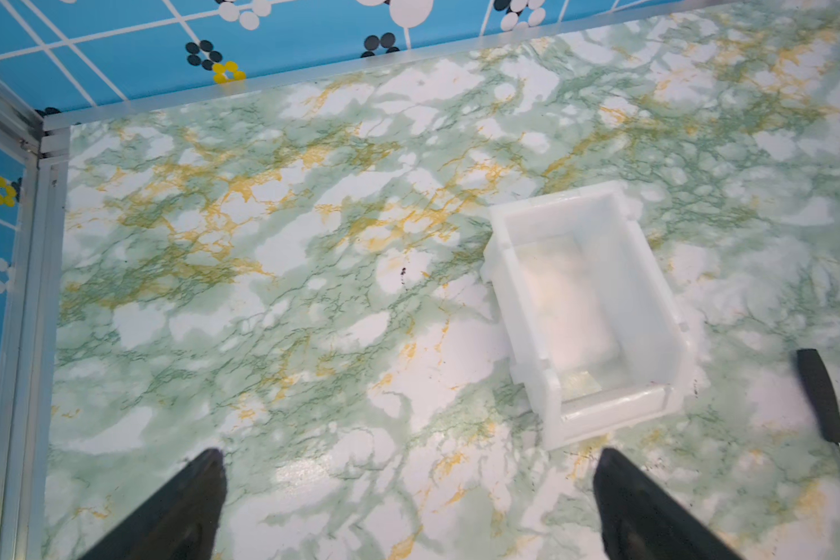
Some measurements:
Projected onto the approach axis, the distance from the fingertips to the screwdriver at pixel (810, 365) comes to 20 centimetres.
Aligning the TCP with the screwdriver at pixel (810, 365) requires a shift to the right.
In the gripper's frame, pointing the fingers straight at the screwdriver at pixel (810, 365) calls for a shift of 37 centimetres right and 15 centimetres down.
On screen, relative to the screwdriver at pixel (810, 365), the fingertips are lower.
